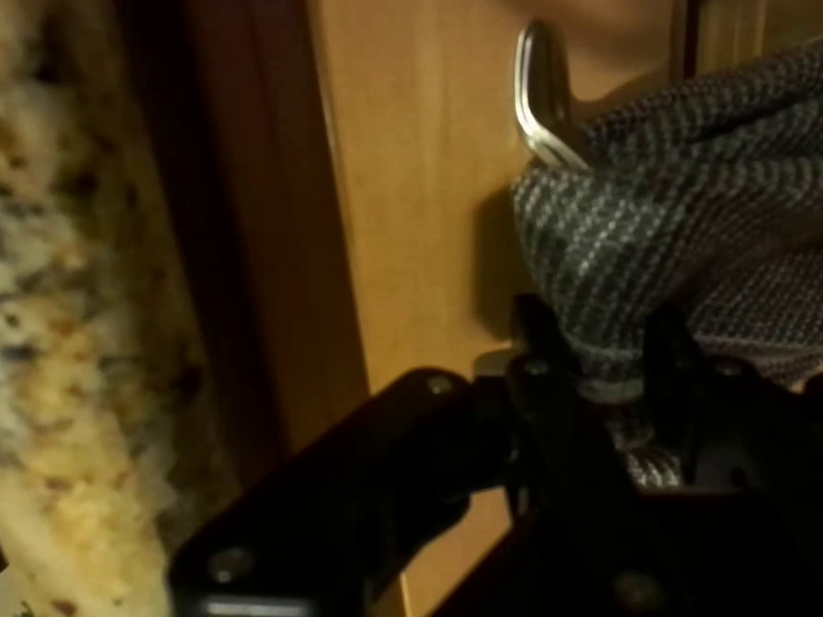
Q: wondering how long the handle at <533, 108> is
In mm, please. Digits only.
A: 32
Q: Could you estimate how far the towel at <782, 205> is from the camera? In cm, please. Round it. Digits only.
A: 16
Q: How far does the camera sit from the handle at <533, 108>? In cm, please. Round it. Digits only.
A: 16
